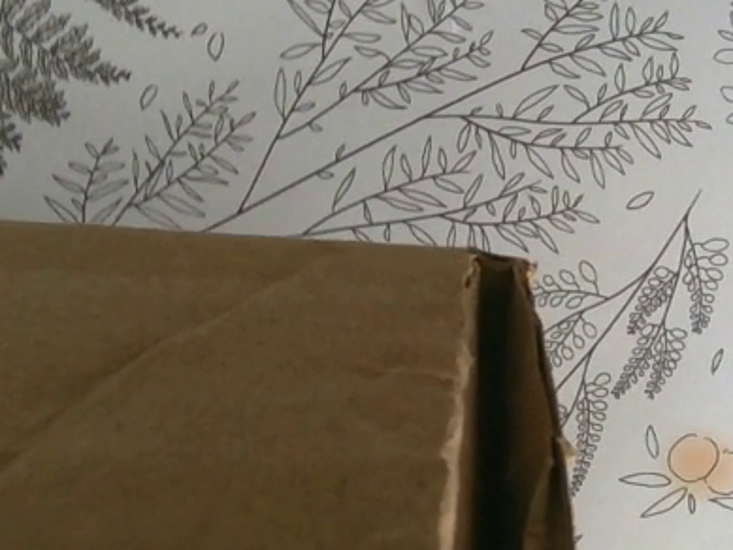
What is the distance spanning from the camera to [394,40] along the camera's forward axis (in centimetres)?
14.4

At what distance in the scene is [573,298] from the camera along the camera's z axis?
144mm

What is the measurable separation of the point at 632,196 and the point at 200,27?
91 millimetres

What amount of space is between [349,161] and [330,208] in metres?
0.01

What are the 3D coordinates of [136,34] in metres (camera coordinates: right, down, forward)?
(-0.044, -0.047, 0.152)

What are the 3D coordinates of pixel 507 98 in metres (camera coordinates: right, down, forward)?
(0.028, -0.034, 0.142)

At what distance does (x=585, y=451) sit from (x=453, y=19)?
9.0 centimetres

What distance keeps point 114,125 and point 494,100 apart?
0.248 ft

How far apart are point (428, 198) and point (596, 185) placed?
0.109ft

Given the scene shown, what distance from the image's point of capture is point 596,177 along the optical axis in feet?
0.46

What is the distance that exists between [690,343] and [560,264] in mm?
31

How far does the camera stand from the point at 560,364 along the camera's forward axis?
0.479 ft

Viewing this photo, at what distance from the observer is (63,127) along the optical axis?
0.16 metres

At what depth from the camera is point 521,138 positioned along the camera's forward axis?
0.467 feet

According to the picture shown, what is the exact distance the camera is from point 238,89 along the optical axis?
15.0 centimetres

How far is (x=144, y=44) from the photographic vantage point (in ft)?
0.50

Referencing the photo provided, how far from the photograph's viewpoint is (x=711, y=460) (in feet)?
0.47

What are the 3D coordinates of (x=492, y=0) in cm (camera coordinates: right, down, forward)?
(2.4, -5.3, 14.0)
